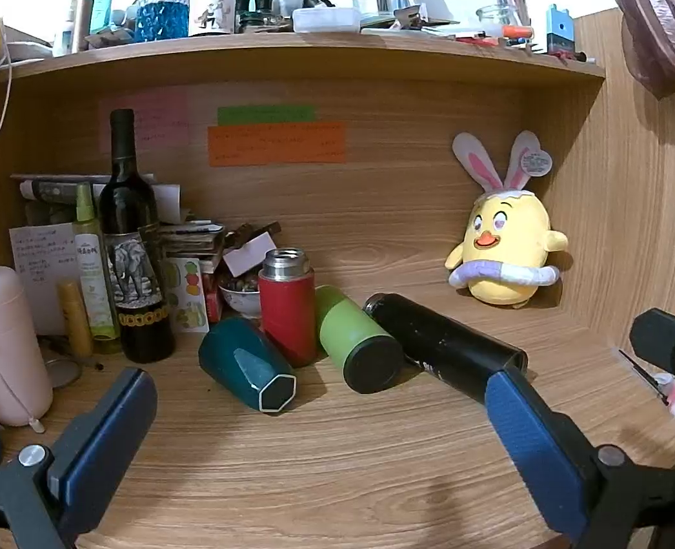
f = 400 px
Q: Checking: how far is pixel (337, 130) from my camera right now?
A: Its depth is about 0.578 m.
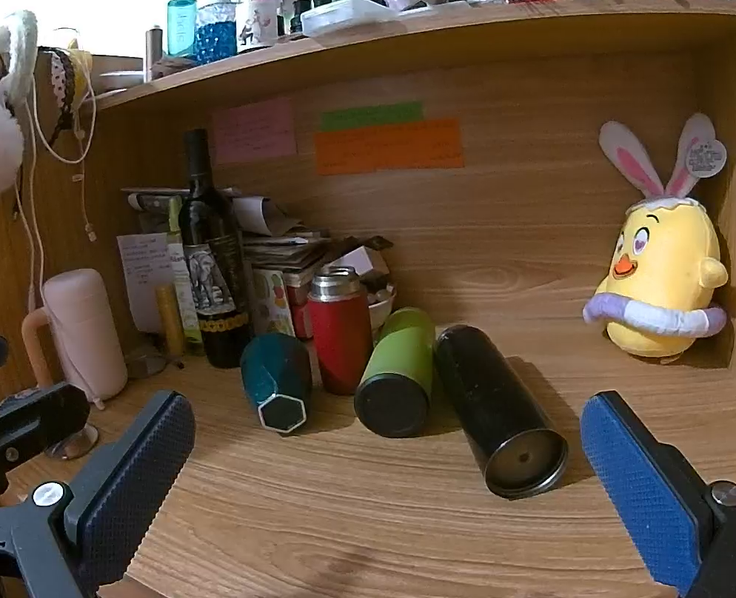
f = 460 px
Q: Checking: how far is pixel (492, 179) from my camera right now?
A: Its depth is about 0.562 m.
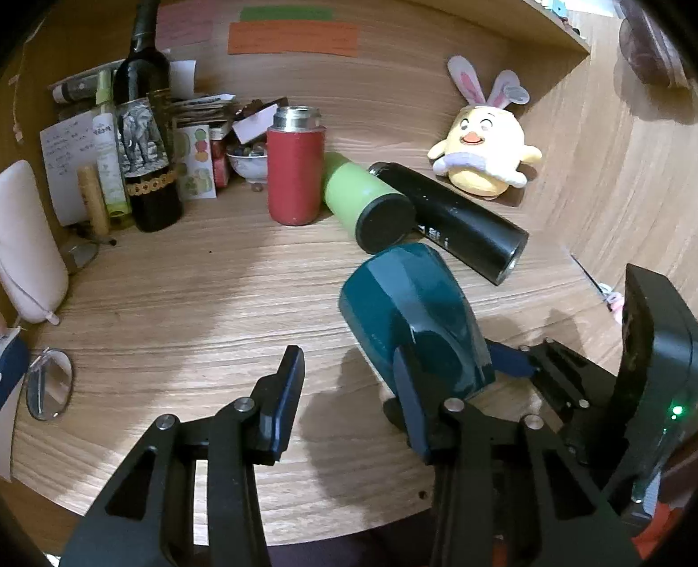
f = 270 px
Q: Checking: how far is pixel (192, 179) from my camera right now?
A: Its depth is about 0.314 m.
